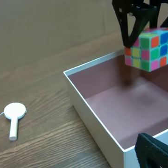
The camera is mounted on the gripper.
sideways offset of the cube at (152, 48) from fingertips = Right by 13.8 cm
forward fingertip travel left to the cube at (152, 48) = 16.2 cm
